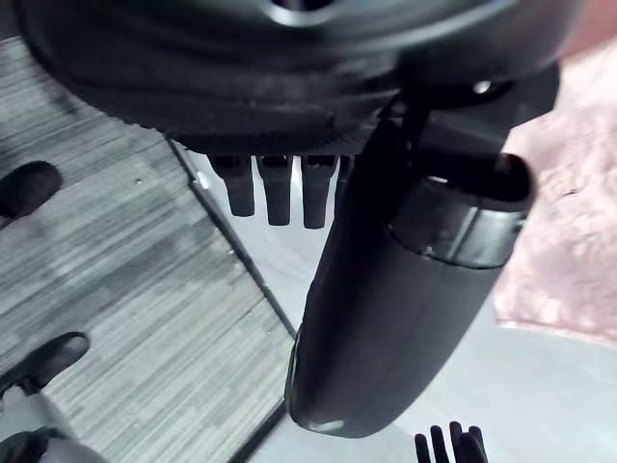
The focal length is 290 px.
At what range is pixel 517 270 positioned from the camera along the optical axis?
22.9 cm

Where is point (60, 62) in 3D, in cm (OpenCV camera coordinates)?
(-4.1, -2.8, 4.5)

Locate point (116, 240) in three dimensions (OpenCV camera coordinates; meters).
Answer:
(-0.460, -0.005, 0.652)

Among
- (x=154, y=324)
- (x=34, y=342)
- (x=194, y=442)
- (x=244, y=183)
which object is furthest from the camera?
(x=194, y=442)

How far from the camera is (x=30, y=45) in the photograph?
0.048 m

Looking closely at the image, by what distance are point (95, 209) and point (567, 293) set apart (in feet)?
2.584

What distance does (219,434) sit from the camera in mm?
875

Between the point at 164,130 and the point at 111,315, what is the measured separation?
2.527 ft

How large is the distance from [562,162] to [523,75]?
15.6cm

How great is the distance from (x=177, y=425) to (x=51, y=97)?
81.9 centimetres

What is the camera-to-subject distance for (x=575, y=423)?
1.238 feet

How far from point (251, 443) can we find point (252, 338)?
0.359 meters

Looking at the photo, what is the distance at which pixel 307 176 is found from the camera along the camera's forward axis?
12.9 cm

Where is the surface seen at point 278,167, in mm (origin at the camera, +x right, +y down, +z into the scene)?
(-19, -32, 123)

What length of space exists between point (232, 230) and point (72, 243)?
1.163ft

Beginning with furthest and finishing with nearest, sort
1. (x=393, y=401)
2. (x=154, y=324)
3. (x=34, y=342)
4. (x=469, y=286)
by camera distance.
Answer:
1. (x=154, y=324)
2. (x=34, y=342)
3. (x=393, y=401)
4. (x=469, y=286)

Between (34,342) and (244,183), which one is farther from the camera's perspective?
(34,342)

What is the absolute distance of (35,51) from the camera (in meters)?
0.045

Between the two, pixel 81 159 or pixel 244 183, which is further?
pixel 81 159

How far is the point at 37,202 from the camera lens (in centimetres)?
54.6

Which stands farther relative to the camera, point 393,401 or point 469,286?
point 393,401

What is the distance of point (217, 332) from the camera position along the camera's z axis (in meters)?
0.836

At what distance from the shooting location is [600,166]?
0.500 feet
